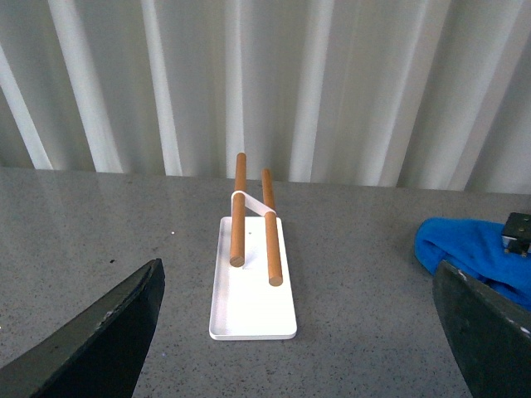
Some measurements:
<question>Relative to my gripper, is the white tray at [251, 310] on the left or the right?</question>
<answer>Left, judging by the image.</answer>
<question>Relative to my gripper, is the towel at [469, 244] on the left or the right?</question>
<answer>Right, judging by the image.</answer>
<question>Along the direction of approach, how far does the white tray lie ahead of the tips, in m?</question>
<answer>0.220 m.</answer>
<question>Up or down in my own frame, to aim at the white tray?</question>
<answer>The gripper should go down.</answer>
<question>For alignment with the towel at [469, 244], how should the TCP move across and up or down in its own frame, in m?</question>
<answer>Move the gripper 0.271 m right and 0.204 m down.</answer>
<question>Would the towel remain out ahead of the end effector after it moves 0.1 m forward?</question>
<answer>yes</answer>
